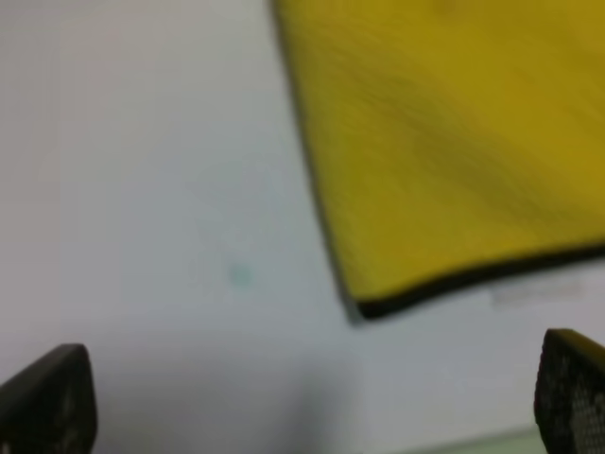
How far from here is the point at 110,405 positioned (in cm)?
21.8

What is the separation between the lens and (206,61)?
19.4 cm

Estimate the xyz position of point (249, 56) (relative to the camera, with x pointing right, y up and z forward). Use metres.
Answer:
(-0.019, 0.058, 0.196)

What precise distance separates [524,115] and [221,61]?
11.0 centimetres

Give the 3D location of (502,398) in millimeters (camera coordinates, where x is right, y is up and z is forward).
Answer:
(88, -76, 259)

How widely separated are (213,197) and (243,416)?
0.091 m

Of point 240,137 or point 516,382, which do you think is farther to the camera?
point 516,382

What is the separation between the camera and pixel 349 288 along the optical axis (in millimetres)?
220

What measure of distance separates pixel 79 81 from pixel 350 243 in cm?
10.6

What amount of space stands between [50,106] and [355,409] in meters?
0.165

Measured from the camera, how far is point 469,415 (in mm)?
258

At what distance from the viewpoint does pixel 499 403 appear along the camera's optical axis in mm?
260

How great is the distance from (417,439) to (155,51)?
0.191m

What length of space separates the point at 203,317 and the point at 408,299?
7.9 centimetres

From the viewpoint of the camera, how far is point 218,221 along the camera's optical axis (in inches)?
8.21

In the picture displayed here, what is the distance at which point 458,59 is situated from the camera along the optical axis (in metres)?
0.201

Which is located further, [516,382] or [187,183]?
[516,382]

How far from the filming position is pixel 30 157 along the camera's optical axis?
189 millimetres

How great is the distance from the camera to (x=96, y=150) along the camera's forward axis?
0.193 metres

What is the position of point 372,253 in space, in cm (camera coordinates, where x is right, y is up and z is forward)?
(2.5, -1.0, 21.1)
